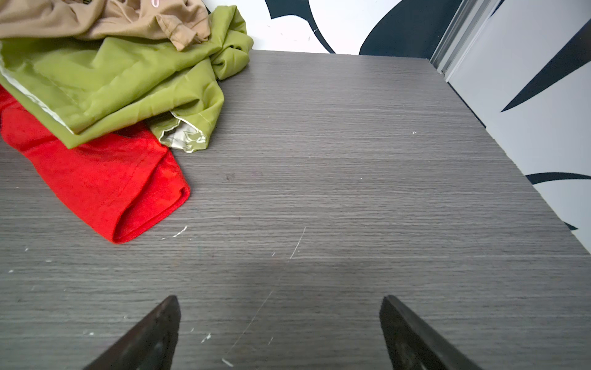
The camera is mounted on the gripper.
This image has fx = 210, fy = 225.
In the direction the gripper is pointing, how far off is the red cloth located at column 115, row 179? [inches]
The red cloth located at column 115, row 179: 3.9 inches.
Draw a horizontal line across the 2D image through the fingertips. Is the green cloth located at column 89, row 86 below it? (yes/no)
No.
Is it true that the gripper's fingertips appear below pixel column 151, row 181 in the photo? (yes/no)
Yes.
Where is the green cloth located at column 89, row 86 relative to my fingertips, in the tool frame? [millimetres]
You'd move 168 millimetres to the left, 79 millimetres up and 140 millimetres forward.
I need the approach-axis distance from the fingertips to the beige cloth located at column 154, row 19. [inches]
Something like 7.5 inches.
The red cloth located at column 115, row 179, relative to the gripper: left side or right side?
My answer: left.
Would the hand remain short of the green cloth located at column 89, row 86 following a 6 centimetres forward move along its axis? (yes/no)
yes
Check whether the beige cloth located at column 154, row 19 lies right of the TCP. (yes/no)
no
